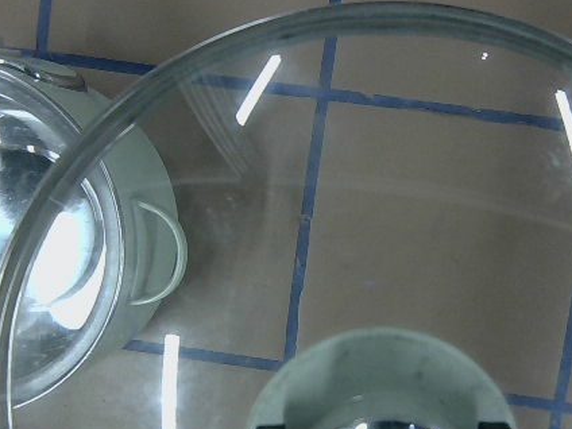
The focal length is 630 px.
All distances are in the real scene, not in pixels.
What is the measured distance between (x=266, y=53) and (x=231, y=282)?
14.54 inches

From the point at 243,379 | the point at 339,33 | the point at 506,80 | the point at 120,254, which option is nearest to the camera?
the point at 339,33

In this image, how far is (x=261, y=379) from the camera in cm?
54.8

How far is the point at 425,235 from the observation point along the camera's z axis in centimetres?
52.4

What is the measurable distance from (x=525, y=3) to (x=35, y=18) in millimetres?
407

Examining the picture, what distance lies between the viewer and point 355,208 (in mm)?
529

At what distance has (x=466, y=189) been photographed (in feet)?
1.694

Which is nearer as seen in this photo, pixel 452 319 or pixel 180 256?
pixel 180 256

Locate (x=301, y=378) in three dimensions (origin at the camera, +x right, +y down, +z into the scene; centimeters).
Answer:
(0.4, 4.3, 16.2)

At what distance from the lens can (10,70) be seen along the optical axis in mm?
431

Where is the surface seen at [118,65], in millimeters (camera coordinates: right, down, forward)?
(-141, -125, 545)

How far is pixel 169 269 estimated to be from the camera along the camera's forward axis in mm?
441

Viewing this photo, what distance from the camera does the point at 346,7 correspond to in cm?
18.9

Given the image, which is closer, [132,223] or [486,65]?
[132,223]

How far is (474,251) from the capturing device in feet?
1.704

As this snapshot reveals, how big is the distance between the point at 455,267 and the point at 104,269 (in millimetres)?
280

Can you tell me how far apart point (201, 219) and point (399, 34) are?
372 mm

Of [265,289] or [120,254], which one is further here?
[265,289]

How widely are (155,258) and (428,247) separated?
0.741 feet

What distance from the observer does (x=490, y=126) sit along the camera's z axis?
510mm

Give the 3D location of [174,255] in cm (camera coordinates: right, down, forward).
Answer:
(-7.6, 2.8, 43.8)

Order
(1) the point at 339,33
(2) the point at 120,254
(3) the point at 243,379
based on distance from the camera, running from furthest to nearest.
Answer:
(3) the point at 243,379 > (2) the point at 120,254 > (1) the point at 339,33

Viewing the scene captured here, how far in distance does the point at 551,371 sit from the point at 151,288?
1.112 ft
